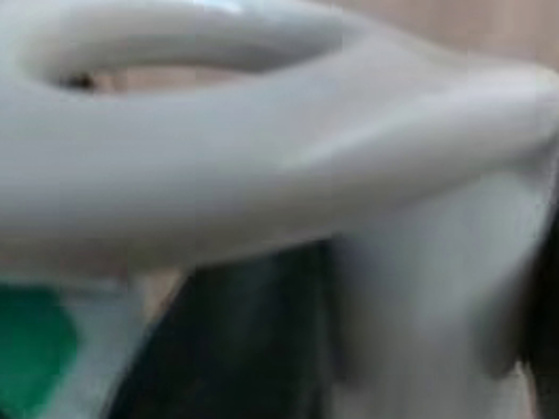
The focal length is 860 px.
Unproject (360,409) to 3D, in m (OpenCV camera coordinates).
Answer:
(0.008, 0.020, 0.089)

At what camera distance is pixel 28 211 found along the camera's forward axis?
2.79 inches

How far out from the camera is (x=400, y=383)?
0.277 feet

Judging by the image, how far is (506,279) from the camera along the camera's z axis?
0.248ft

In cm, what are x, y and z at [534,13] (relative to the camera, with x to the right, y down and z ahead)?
(15.9, -12.1, 52.5)

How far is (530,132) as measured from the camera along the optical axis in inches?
2.67

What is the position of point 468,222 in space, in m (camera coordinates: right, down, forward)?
(0.015, 0.001, 0.069)

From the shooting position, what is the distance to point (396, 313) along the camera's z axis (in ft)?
0.25

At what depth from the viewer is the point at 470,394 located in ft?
0.28

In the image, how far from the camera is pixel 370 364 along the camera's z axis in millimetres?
83

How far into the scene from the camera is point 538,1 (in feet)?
1.70

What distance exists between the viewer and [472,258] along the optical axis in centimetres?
7.2
